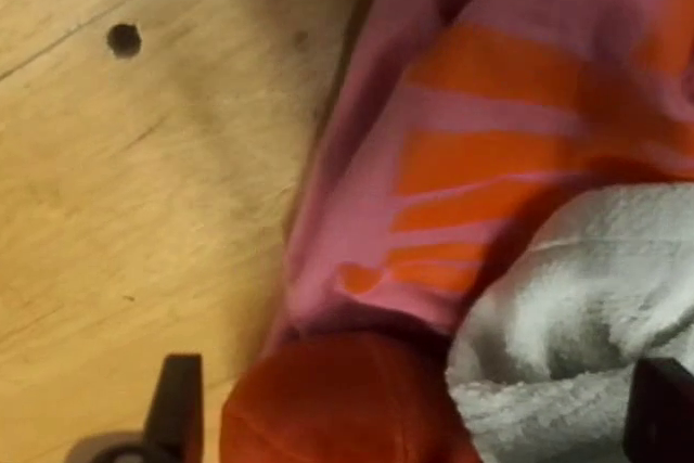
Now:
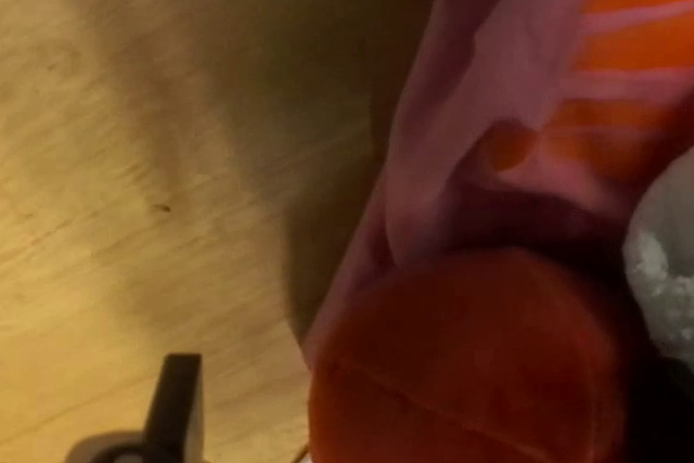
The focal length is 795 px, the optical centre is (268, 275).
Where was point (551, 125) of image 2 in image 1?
[389, 264]
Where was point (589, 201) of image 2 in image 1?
[428, 314]
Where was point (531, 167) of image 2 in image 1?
[381, 290]
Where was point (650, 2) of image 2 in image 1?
[446, 186]
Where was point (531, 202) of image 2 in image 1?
[384, 314]
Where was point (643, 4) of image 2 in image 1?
[441, 187]
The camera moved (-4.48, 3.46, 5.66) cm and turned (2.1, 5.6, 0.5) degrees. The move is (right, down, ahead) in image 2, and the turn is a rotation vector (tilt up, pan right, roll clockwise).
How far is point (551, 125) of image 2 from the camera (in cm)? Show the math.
Match in image 1: (389, 264)
Lens distortion: small
Without the rotation = (389, 264) rotated by (-2.1, -5.6, -0.5) degrees = (310, 292)
Disparity in x = 310 - 551 = -241 px
Pixels from centre = 310 - 268 = 42 px
Depth = (focal length · move right - pixels from centre · move ahead) / disparity = (795 · (-4.48) - 42 · 5.66) / (-241) = (-3561.6 - 237.72) / (-241) = -3799.32 / (-241) = 15.8 cm
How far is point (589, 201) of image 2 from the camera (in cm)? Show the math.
Match in image 1: (428, 314)
Lens distortion: small
Without the rotation = (428, 314) rotated by (-2.1, -5.6, -0.5) degrees = (349, 341)
Disparity in x = 349 - 589 = -240 px
Pixels from centre = 349 - 268 = 81 px
Depth = (focal length · move right - pixels from centre · move ahead) / disparity = (795 · (-4.48) - 81 · 5.66) / (-240) = (-3561.6 - 458.46) / (-240) = -4020.06 / (-240) = 16.8 cm
